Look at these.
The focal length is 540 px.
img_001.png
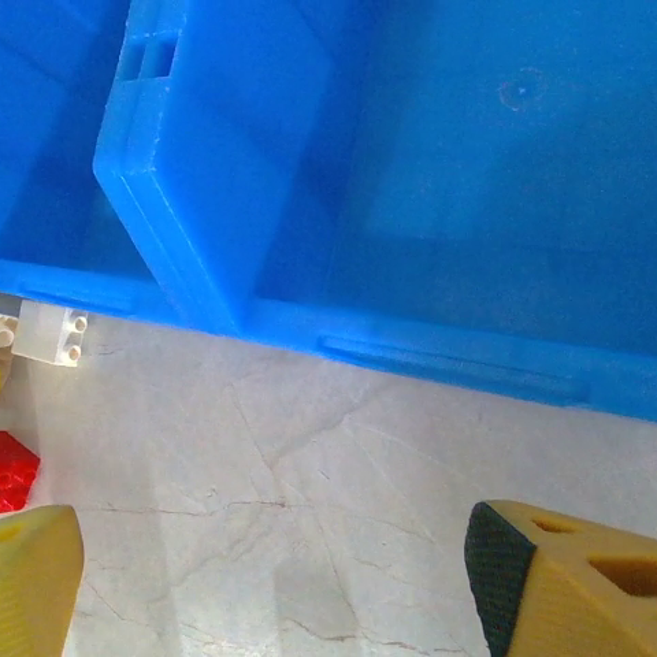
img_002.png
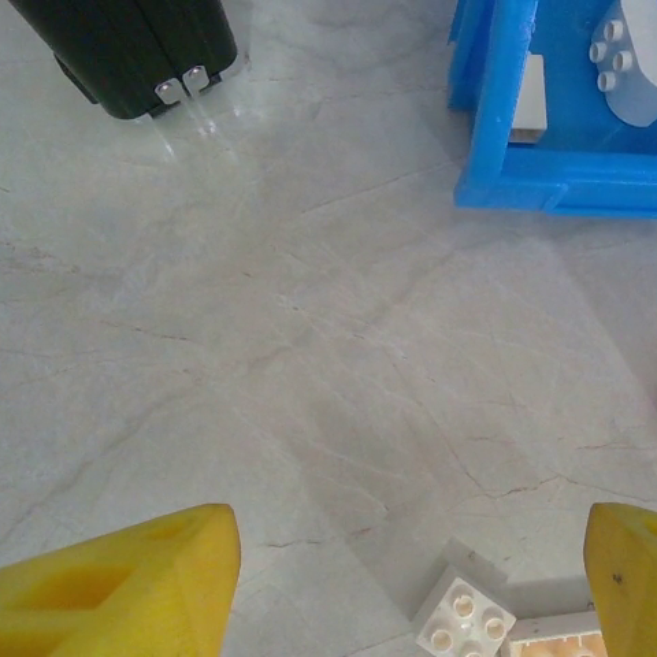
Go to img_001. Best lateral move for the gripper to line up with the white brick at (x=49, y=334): left.
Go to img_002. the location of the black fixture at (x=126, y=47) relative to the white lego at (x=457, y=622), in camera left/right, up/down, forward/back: 0.125 metres left, 0.226 metres up and 0.025 metres back
